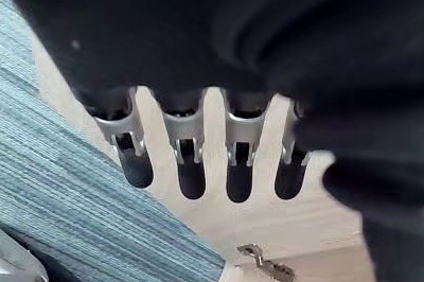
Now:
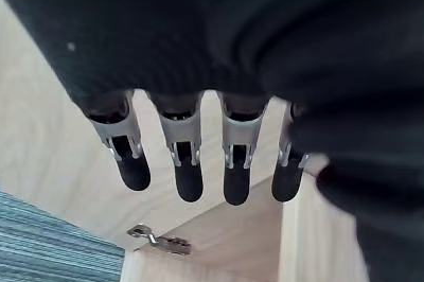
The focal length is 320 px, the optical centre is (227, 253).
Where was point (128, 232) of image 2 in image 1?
[238, 248]
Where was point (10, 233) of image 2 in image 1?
[137, 224]
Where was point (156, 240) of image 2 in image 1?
[263, 262]
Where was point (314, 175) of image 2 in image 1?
out of view
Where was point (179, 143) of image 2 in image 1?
on the gripper
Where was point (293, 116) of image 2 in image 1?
on the gripper
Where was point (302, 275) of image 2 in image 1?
out of view
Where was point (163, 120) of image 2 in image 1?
on the gripper
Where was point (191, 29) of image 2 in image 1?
on the gripper
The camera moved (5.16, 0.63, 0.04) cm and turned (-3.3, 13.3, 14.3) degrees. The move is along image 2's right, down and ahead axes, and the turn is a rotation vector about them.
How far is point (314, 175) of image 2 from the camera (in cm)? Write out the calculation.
In image 1: out of view, so can't triangulate
Depth ≈ 27.7 cm
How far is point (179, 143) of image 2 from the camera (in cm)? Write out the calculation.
In image 1: it moves with the camera, so can't triangulate
Depth ≈ 14.5 cm
